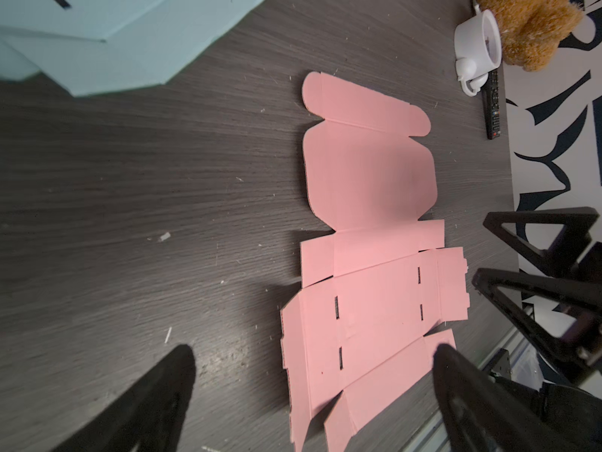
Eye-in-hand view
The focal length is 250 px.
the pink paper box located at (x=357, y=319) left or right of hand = right
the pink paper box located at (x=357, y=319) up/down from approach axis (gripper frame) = 112 mm down
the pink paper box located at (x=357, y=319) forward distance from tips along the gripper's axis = 121 mm
